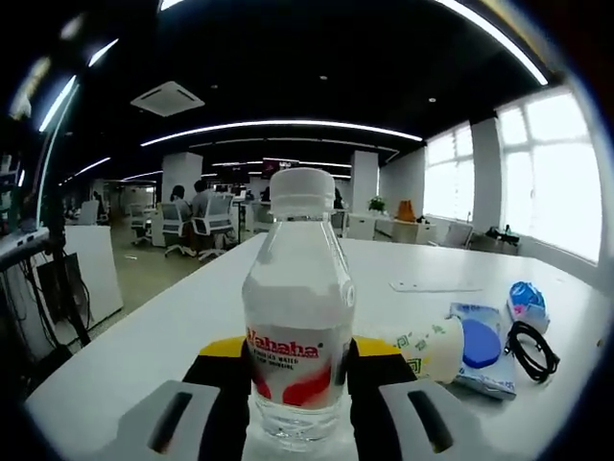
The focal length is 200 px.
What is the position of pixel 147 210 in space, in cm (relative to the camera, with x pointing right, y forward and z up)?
(-355.0, 356.0, 69.3)

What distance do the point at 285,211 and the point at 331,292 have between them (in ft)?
0.133

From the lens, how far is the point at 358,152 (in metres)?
5.321

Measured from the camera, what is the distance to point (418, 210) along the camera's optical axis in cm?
421.3

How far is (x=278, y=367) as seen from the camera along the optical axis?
0.257ft

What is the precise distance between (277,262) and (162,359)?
8.23 inches

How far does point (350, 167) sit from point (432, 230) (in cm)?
339.0

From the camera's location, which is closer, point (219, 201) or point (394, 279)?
point (394, 279)

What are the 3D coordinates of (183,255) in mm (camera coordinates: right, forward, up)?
(-2114, 3130, -260)

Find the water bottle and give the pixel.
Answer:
[297, 317]

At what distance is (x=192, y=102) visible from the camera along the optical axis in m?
2.556

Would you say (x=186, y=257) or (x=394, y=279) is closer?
(x=394, y=279)

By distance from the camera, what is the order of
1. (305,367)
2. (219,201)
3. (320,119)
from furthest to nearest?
1. (320,119)
2. (219,201)
3. (305,367)

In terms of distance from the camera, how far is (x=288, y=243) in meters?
0.088

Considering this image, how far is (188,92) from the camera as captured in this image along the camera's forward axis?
2220 millimetres

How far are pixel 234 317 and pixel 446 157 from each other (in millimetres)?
4586

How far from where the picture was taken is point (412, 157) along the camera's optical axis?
4.514 metres

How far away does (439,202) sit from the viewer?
343.4 centimetres
